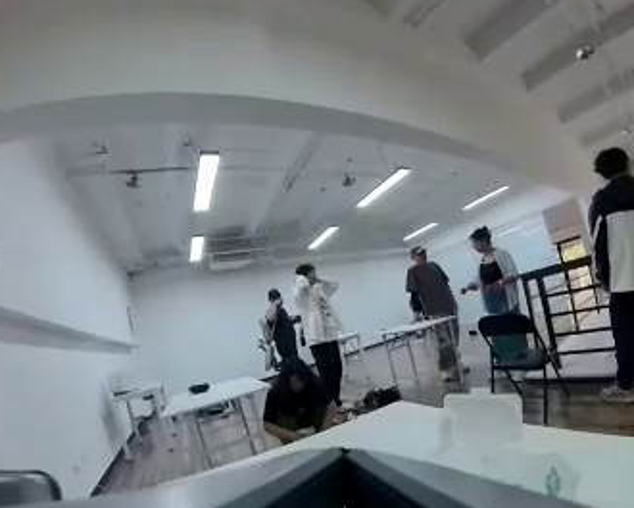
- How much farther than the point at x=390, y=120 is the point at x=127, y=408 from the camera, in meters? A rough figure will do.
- ~1.6 m
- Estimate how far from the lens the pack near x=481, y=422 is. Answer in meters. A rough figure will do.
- ~0.2 m
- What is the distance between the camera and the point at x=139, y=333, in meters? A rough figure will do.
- ~5.0 m
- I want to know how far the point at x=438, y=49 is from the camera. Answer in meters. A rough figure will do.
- ~2.5 m
